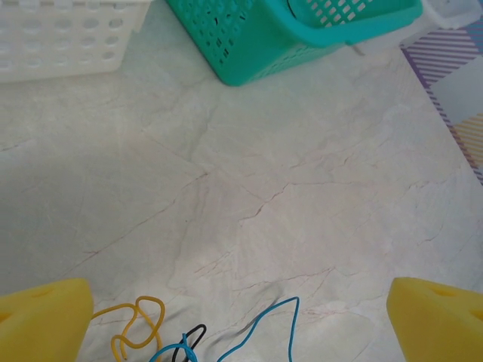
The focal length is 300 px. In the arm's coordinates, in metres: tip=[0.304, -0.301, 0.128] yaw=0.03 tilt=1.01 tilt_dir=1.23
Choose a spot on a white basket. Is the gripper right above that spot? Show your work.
White basket: pixel (59, 38)
Going straight down, the gripper lands at: (147, 310)
Error right in the image ≈ -0.080 m
Error up in the image ≈ 0.134 m
Image right, in the arm's axes = (cos(yaw), sin(yaw)) = (cos(0.03), sin(0.03)) = (1.000, 0.030)
Image up, in the arm's axes = (-sin(yaw), cos(yaw)) = (-0.030, 1.000)
Move = error right · image right + error up · image up = -0.080 · (1.000, 0.030) + 0.134 · (-0.030, 1.000) = (-0.084, 0.132) m
Goal = tip + move = (0.304, -0.301) + (-0.084, 0.132) = (0.220, -0.169) m
Length of the move = √((-0.084)² + 0.132²) = 0.156 m
Lined up (within 0.02 m)? 0.156 ≥ 0.02, so no
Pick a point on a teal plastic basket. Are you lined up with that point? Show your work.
Teal plastic basket: pixel (249, 39)
Going straight down, the gripper lands at: (147, 310)
Error right in the image ≈ 0.032 m
Error up in the image ≈ 0.179 m
Image right, in the arm's axes = (cos(yaw), sin(yaw)) = (cos(0.03), sin(0.03)) = (1.000, 0.030)
Image up, in the arm's axes = (-sin(yaw), cos(yaw)) = (-0.030, 1.000)
Move = error right · image right + error up · image up = 0.032 · (1.000, 0.030) + 0.179 · (-0.030, 1.000) = (0.027, 0.180) m
Goal = tip + move = (0.304, -0.301) + (0.027, 0.180) = (0.331, -0.121) m
Length of the move = √(0.027² + 0.180²) = 0.182 m
Lined up (within 0.02 m)? 0.182 ≥ 0.02, so no
